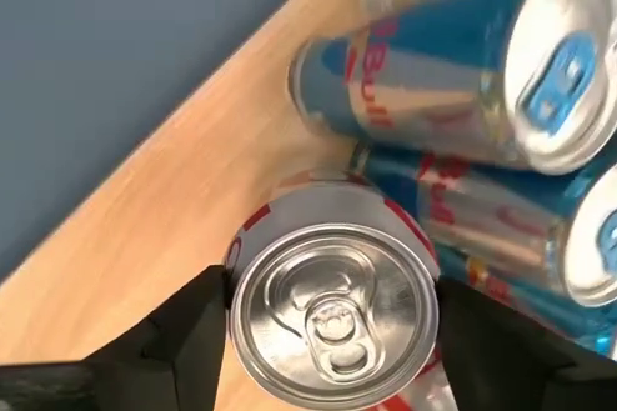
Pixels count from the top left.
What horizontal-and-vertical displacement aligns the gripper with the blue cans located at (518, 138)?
You'd go 4.6cm right and 4.1cm up.

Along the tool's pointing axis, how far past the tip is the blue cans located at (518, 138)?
0.8cm along the approach axis.

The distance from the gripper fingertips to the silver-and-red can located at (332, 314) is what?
About 0.8cm straight-line.

